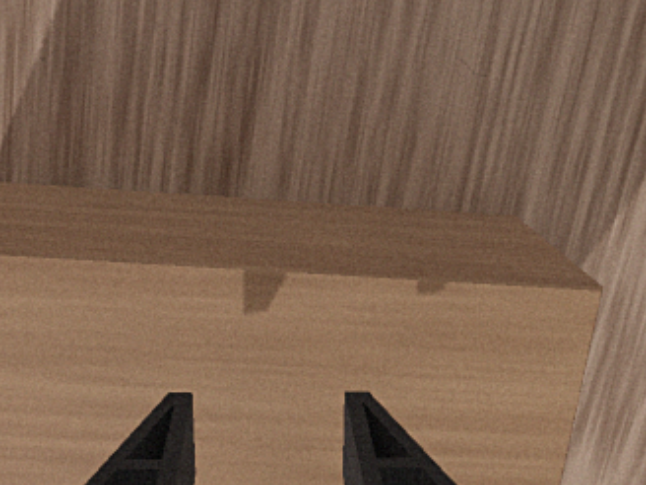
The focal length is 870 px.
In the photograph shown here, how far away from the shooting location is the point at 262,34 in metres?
0.21

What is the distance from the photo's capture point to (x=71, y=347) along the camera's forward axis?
0.17m

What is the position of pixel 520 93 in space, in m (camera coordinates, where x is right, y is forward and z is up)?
(0.048, 0.218, 0.036)

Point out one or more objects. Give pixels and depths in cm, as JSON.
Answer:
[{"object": "block", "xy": [253, 342], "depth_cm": 17.0}]

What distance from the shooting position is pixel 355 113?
214 millimetres

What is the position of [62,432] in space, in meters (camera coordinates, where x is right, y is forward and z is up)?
(-0.053, 0.171, -0.038)

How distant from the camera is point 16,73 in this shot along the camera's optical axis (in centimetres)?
20.2

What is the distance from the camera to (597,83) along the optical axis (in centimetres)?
21.9

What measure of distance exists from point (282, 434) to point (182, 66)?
0.295 feet

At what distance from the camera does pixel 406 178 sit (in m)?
0.22

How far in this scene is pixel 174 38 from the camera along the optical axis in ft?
0.67

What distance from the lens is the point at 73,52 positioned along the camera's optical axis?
202mm
